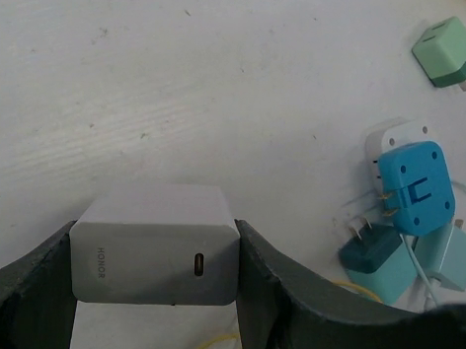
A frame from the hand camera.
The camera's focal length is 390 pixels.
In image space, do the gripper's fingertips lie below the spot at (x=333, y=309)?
No.
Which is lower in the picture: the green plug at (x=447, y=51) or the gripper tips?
The gripper tips are lower in the picture.
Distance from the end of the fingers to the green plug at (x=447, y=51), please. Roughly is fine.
roughly 30 cm
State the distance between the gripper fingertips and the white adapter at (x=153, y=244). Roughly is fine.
3 cm away.
